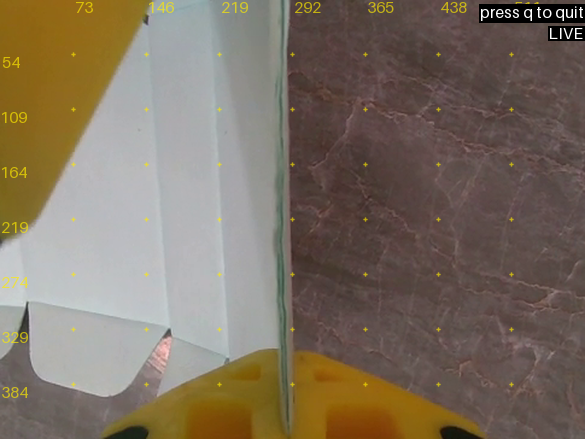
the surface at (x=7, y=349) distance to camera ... 10.8 inches
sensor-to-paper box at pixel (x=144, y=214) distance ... 9.8 inches
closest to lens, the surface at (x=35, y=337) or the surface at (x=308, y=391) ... the surface at (x=308, y=391)
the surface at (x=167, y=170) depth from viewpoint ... 9.6 inches
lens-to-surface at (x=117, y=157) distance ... 9.7 inches
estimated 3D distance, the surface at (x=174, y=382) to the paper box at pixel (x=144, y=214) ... 3.6 inches
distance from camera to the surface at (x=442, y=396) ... 10.1 inches
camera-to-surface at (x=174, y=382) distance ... 10.2 inches
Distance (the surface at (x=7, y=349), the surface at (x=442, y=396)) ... 9.7 inches
